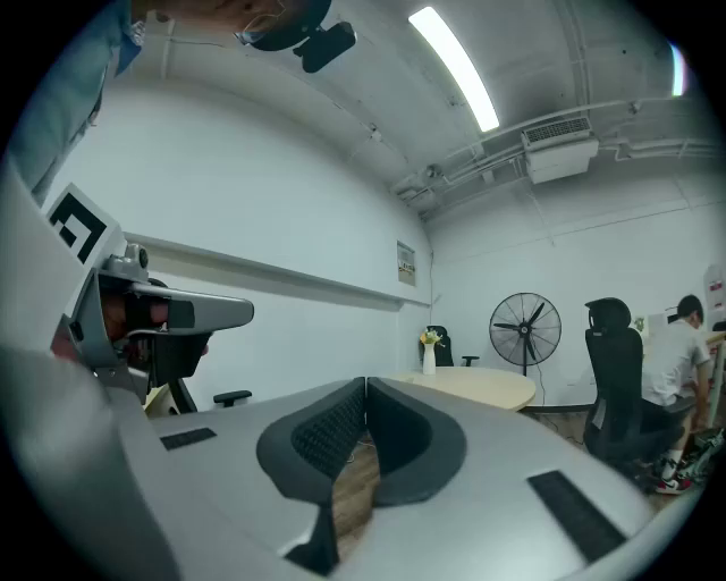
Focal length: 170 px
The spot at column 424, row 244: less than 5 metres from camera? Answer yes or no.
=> Yes
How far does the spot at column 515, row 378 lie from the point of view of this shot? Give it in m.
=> Approx. 0.88 metres
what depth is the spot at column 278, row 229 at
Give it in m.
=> Approx. 1.15 metres
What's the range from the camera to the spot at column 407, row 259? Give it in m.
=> Approx. 2.42 metres
